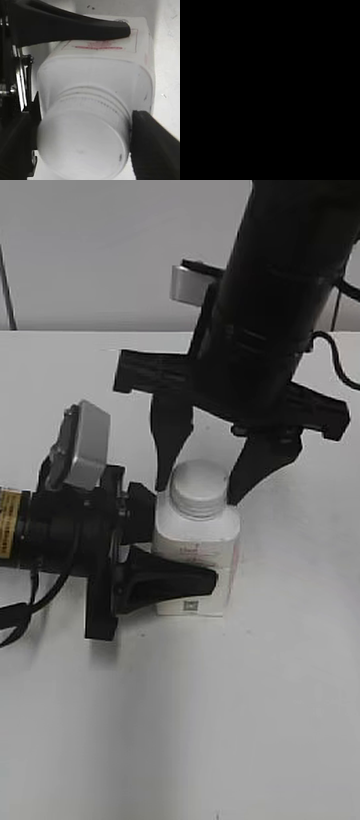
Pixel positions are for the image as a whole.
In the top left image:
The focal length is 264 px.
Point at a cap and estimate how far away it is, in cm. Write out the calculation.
Location: (85, 142)
Endpoints: (37, 135), (128, 141)
Apparent size = sqrt((128 - 37)**2 + (141 - 135)**2) = 91 px
Actual size ~ 3.8 cm
Depth = focal length * actual size / apparent size = 264 * 3.8 / 91 = 11.0 cm
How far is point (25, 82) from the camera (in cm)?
19.8
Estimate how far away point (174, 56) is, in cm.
20.9
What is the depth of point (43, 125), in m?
0.111
